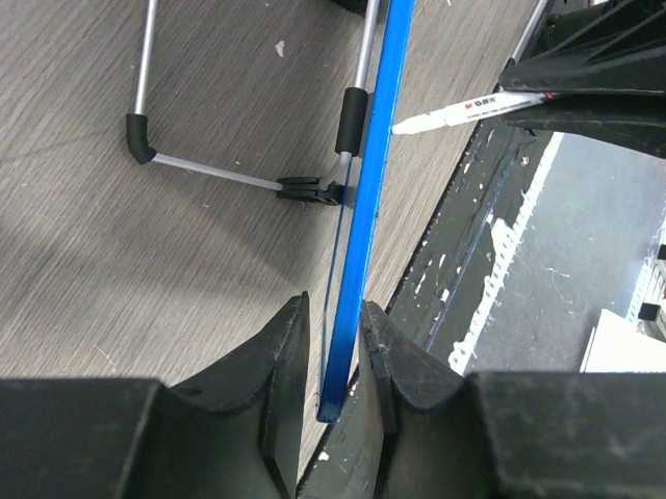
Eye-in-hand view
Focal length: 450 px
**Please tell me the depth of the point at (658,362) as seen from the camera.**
68.6 cm or so.

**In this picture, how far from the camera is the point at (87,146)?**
Its depth is about 23.7 cm.

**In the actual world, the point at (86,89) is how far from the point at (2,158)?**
5.3 cm

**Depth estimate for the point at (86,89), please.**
Depth: 23.4 cm.

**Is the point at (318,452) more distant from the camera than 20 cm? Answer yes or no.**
Yes.

